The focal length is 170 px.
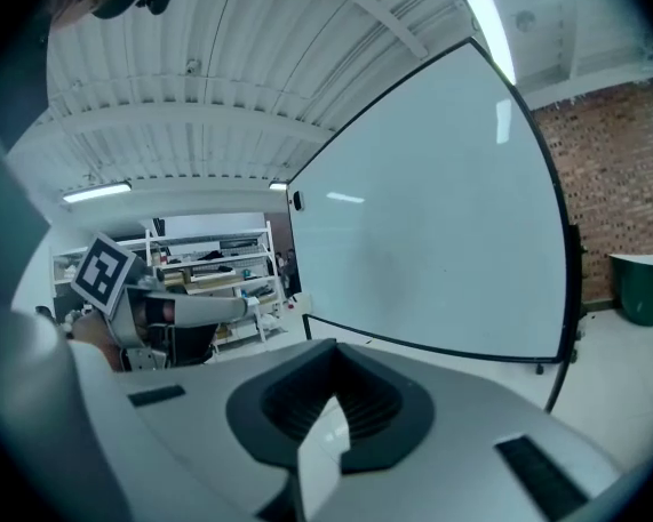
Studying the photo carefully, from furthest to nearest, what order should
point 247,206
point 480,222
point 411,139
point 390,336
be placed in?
point 247,206, point 390,336, point 411,139, point 480,222

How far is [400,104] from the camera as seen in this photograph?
406 mm

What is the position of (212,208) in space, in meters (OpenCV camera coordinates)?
(-2.061, -0.916, 2.721)

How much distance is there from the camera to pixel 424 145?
15.28 inches

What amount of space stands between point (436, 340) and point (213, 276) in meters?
2.788

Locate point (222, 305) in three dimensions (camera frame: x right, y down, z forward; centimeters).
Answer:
(-11.1, 4.8, 16.9)

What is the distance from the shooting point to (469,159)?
0.307 m

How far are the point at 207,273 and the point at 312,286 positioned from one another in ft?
7.470

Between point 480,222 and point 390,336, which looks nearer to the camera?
point 480,222

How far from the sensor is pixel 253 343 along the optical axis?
250.8 centimetres

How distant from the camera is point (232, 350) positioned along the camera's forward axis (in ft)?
7.672

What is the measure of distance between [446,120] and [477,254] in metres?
0.370

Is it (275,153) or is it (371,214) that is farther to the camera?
(275,153)

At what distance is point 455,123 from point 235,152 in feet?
9.068

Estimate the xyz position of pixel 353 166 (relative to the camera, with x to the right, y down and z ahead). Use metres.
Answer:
(0.105, -0.372, 0.615)

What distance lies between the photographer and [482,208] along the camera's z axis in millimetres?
311

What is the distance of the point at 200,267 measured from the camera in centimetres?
240.1

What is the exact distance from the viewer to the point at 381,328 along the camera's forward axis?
62.0 cm

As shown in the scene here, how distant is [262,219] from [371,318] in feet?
13.294

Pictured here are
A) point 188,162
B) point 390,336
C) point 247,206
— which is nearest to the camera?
point 390,336

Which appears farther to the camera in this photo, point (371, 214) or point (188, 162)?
point (188, 162)

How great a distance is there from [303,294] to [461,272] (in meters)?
0.822

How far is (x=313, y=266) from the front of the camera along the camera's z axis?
3.106ft
